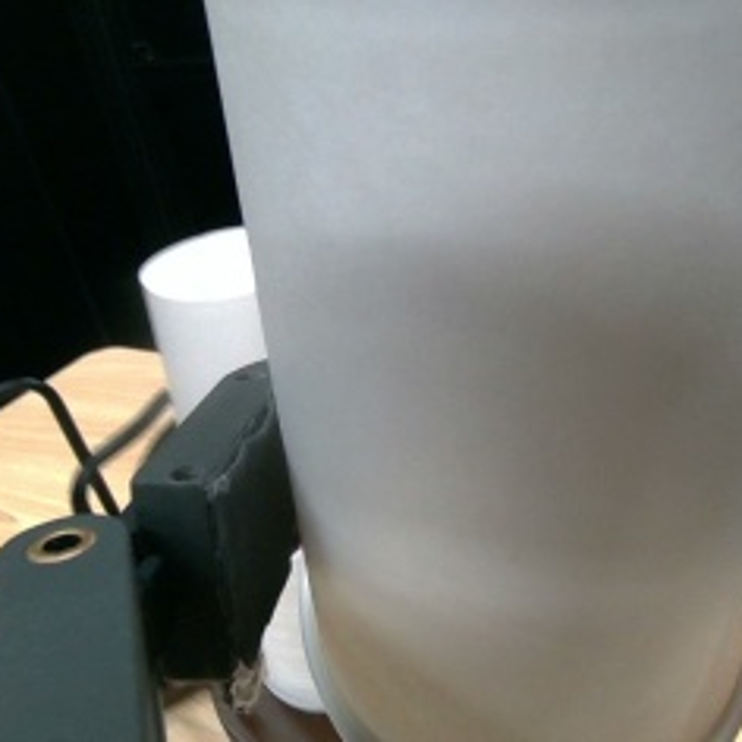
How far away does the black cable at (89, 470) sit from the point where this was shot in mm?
Its depth is about 249 mm.
